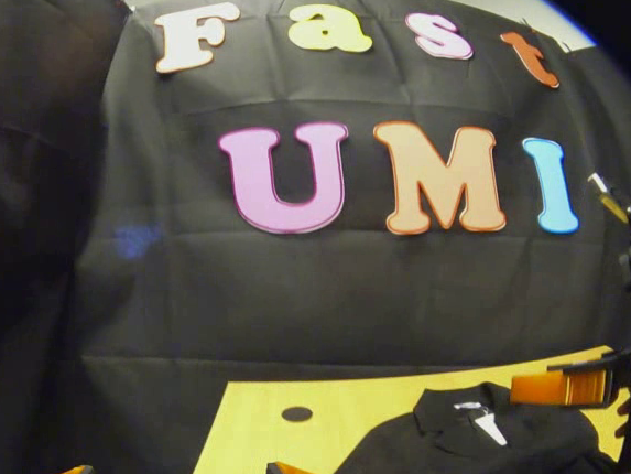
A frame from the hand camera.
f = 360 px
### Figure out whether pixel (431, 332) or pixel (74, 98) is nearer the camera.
pixel (74, 98)

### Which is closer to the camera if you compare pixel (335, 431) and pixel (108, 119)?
pixel (335, 431)

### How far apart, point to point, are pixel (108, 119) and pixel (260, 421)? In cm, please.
91.9 centimeters

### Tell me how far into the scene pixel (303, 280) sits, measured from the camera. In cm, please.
82.1 centimeters

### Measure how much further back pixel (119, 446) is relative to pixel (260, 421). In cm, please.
28.2 centimeters

